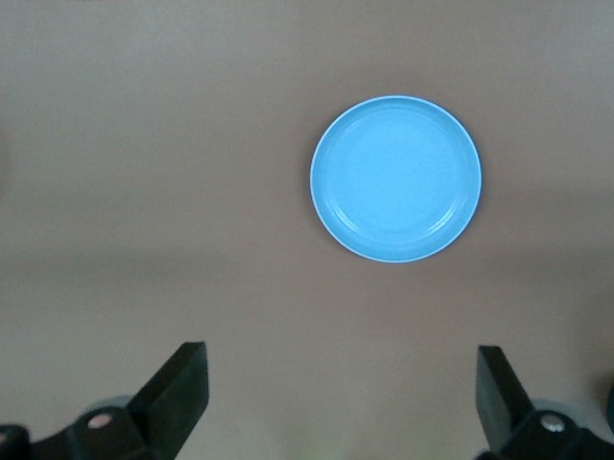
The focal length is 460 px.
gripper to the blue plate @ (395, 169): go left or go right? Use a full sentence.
Horizontally, the blue plate is offset from the gripper to the right.
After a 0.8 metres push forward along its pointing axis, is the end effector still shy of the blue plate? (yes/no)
no
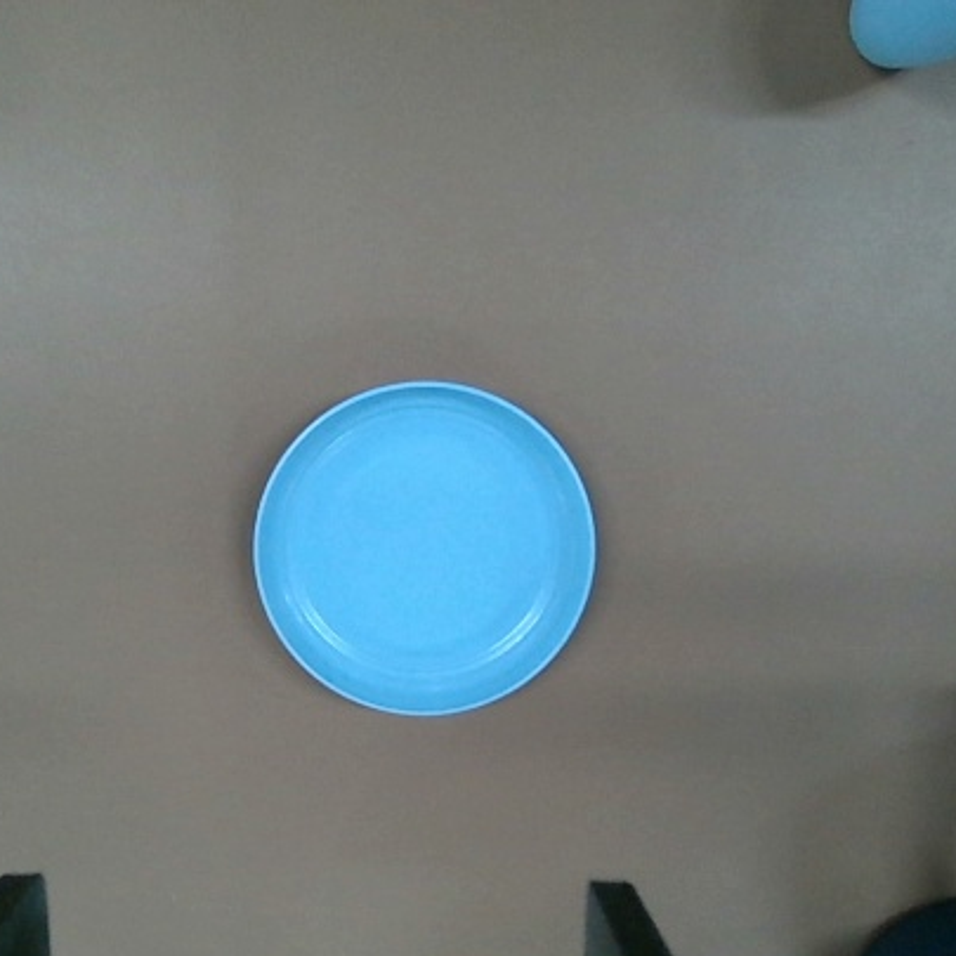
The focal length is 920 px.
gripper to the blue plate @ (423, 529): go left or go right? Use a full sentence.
Horizontally, the blue plate is offset from the gripper to the right.
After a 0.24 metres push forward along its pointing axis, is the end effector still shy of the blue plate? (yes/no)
yes
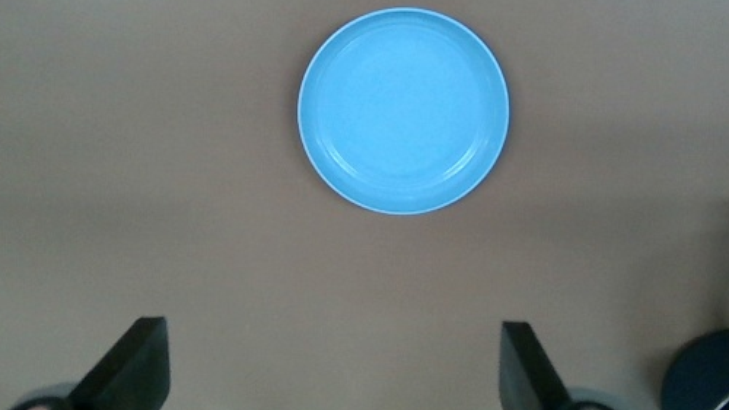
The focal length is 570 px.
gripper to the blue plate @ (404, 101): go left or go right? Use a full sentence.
Horizontally, the blue plate is offset from the gripper to the right.
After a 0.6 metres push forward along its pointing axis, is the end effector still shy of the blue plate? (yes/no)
no
